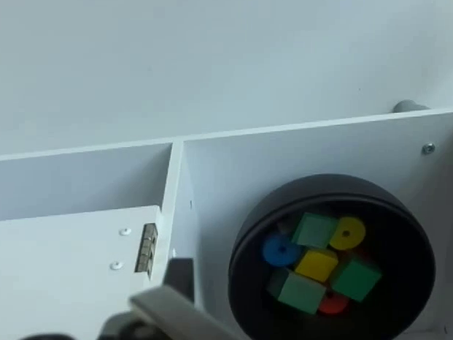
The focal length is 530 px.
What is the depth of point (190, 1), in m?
0.437
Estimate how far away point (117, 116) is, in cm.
49.5
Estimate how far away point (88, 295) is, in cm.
29.7
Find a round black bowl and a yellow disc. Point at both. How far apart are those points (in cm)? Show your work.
Round black bowl: at (336, 184), depth ≈ 37.3 cm
Yellow disc: at (347, 234), depth ≈ 38.4 cm
Offset in the image plane ≈ 3.7 cm
Depth offset = 38.4 - 37.3 = 1.1 cm
Total distance = √(offset in the image plane² + depth offset²) = √(3.7² + 1.1²) = 3.9 cm
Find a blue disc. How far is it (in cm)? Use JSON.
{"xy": [281, 248], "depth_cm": 39.2}
